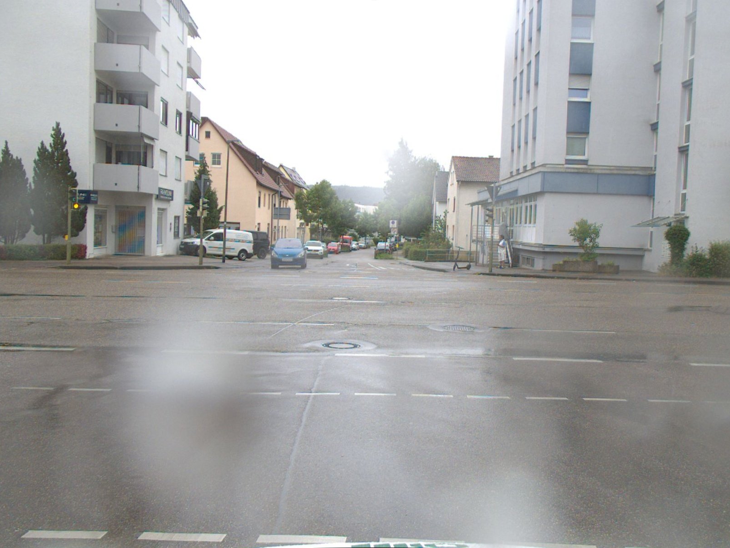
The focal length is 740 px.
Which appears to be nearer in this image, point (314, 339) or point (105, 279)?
point (314, 339)

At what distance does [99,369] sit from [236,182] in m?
56.2

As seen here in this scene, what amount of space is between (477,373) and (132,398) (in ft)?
15.7

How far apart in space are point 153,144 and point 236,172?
88.4ft

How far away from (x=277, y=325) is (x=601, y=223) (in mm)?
25991

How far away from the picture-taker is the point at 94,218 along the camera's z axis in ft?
118

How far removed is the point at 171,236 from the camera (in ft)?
145

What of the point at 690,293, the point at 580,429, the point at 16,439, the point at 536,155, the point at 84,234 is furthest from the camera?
the point at 536,155

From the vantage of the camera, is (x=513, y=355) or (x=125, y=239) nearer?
(x=513, y=355)

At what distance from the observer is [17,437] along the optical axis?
6575mm

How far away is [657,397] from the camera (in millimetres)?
9130

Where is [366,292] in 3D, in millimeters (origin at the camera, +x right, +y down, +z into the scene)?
(40, 546, 22599)

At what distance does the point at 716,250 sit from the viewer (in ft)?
98.3

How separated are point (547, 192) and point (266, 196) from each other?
40.3m

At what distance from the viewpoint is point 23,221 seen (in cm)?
3213

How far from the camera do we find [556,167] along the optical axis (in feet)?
121

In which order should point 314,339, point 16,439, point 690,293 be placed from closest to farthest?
point 16,439 → point 314,339 → point 690,293

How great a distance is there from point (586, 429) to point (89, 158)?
1269 inches

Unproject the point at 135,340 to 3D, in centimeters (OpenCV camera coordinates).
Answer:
(-418, 115, 1347)

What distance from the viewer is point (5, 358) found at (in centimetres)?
1164

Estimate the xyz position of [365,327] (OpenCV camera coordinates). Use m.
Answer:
(0.01, 1.08, 15.52)

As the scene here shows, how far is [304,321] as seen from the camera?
1642 centimetres

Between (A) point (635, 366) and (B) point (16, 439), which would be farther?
(A) point (635, 366)
